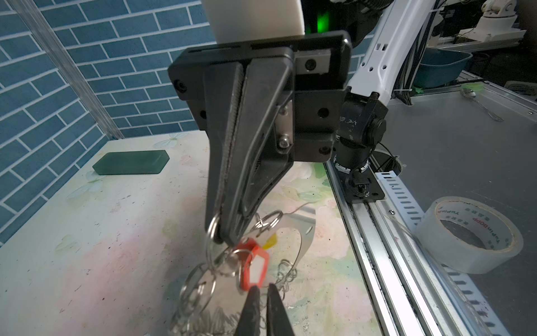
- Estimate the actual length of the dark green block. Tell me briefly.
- Somewhere around 8.1 inches.
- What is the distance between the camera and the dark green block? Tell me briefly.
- That's 19.8 inches.
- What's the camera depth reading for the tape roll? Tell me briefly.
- It's roughly 9.6 inches from the lens.
